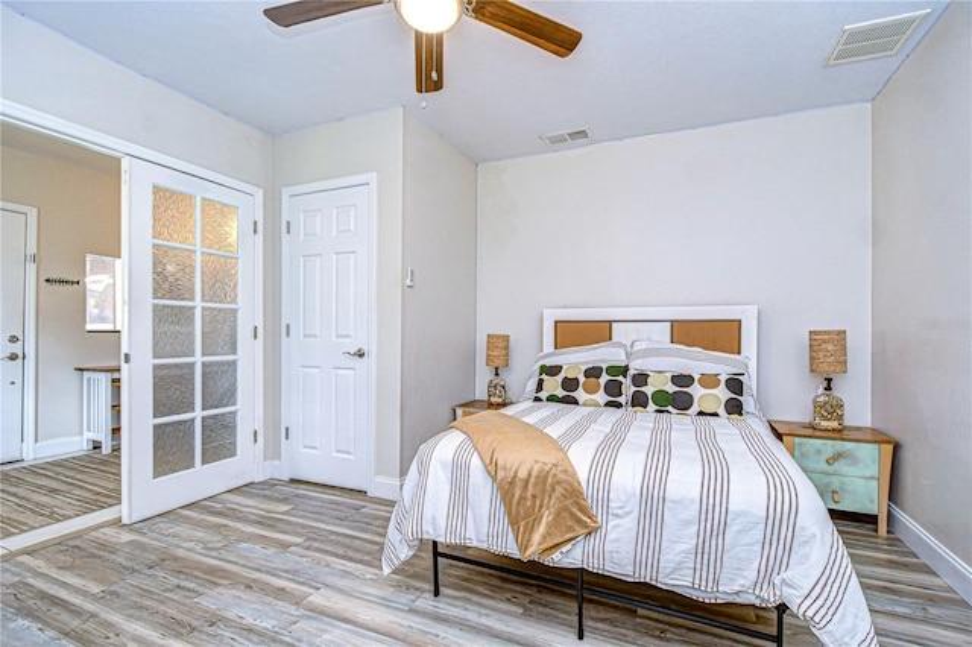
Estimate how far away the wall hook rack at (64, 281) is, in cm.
438.7
